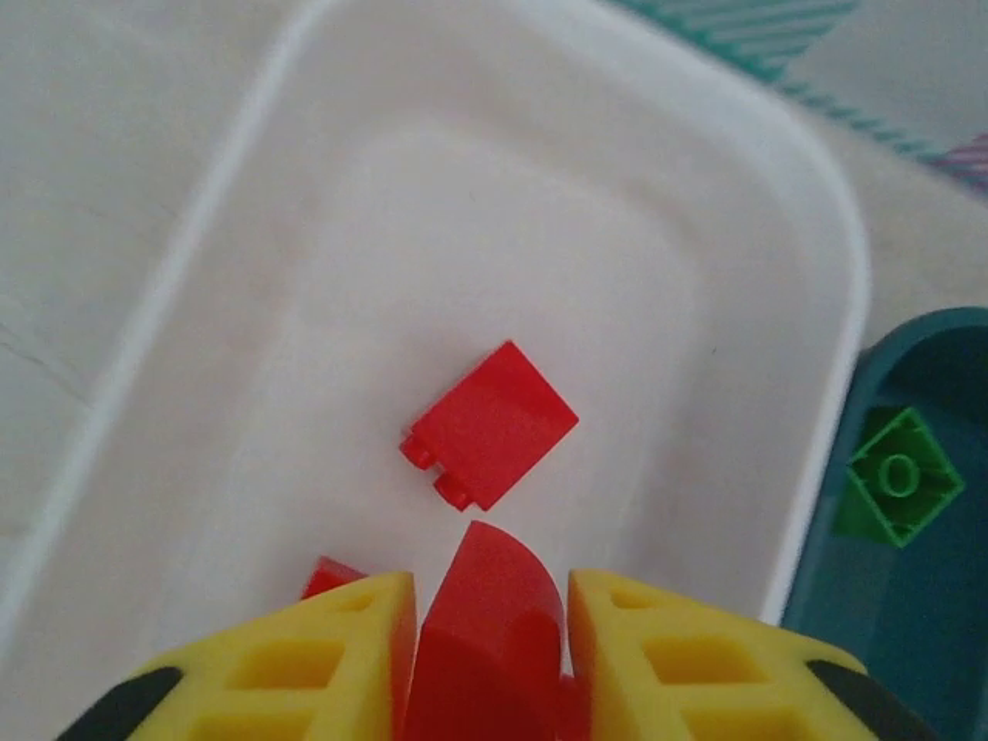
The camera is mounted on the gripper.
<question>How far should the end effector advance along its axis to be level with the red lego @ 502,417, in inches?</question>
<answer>About 3.2 in</answer>
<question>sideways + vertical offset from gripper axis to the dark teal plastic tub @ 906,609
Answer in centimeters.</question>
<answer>16.4 cm to the right, 11.4 cm down</answer>
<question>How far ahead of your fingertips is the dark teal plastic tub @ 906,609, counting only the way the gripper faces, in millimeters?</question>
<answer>About 102 mm</answer>
